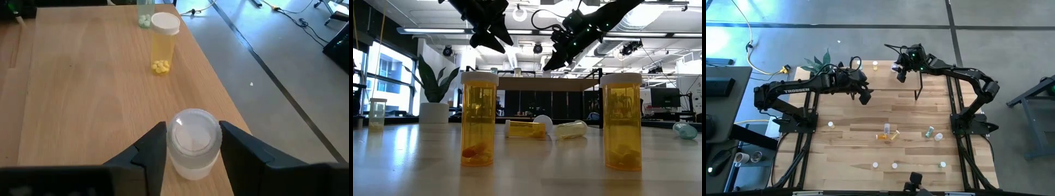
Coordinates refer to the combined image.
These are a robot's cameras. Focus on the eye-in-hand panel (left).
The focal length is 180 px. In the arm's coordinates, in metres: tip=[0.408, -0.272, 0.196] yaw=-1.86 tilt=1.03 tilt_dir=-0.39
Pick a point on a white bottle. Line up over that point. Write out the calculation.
White bottle: at (194, 144)
Going straight down, the gripper lands at: (195, 128)
Error right in the picture ~ -0.003 m
Error up in the picture ~ -0.012 m
Picture right, in the arm's axes = (cos(yaw), sin(yaw)) = (cos(-1.86), sin(-1.86)) = (-0.285, -0.958)
Picture up, in the arm's axes = (-sin(yaw), cos(yaw)) = (0.958, -0.285)
Move = error right * picture right + error up * picture up = -0.003 * (-0.285, -0.958) + (-0.012) * (0.958, -0.285) = (-0.011, 0.006) m
Target = tip + move = (0.408, -0.272) + (-0.011, 0.006) = (0.397, -0.266) m
Distance to move = sqrt((-0.011)**2 + 0.006**2) = 0.013 m
Already lined up (within 0.02 m)? 0.013 < 0.02, so yes
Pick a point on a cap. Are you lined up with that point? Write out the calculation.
Cap: at (192, 130)
Going straight down, the gripper lands at: (195, 128)
Error right in the picture ~ -0.004 m
Error up in the picture ~ -0.005 m
Picture right, in the arm's axes = (cos(yaw), sin(yaw)) = (cos(-1.86), sin(-1.86)) = (-0.285, -0.958)
Picture up, in the arm's axes = (-sin(yaw), cos(yaw)) = (0.958, -0.285)
Move = error right * picture right + error up * picture up = -0.004 * (-0.285, -0.958) + (-0.005) * (0.958, -0.285) = (-0.004, 0.005) m
Target = tip + move = (0.408, -0.272) + (-0.004, 0.005) = (0.404, -0.267) m
Distance to move = sqrt((-0.004)**2 + 0.005**2) = 0.006 m
Lined up (within 0.02 m)? 0.006 < 0.02, so yes
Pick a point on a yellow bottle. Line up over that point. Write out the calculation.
Yellow bottle: at (163, 44)
Going straight down, the gripper lands at: (195, 128)
Error right in the picture ~ -0.024 m
Error up in the picture ~ 0.092 m
Picture right, in the arm's axes = (cos(yaw), sin(yaw)) = (cos(-1.86), sin(-1.86)) = (-0.285, -0.958)
Picture up, in the arm's axes = (-sin(yaw), cos(yaw)) = (0.958, -0.285)
Move = error right * picture right + error up * picture up = -0.024 * (-0.285, -0.958) + 0.092 * (0.958, -0.285) = (0.095, -0.003) m
Target = tip + move = (0.408, -0.272) + (0.095, -0.003) = (0.503, -0.275) m
Distance to move = sqrt(0.095**2 + (-0.003)**2) = 0.095 m
Already lined up (within 0.02 m)? 0.095 >= 0.02, so no
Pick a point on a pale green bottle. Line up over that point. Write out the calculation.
Pale green bottle: at (145, 12)
Going straight down, the gripper lands at: (195, 128)
Error right in the picture ~ -0.052 m
Error up in the picture ~ 0.185 m
Picture right, in the arm's axes = (cos(yaw), sin(yaw)) = (cos(-1.86), sin(-1.86)) = (-0.285, -0.958)
Picture up, in the arm's axes = (-sin(yaw), cos(yaw)) = (0.958, -0.285)
Move = error right * picture right + error up * picture up = -0.052 * (-0.285, -0.958) + 0.185 * (0.958, -0.285) = (0.192, -0.003) m
Target = tip + move = (0.408, -0.272) + (0.192, -0.003) = (0.600, -0.275) m
Distance to move = sqrt(0.192**2 + (-0.003)**2) = 0.192 m
Already lined up (within 0.02 m)? 0.192 >= 0.02, so no
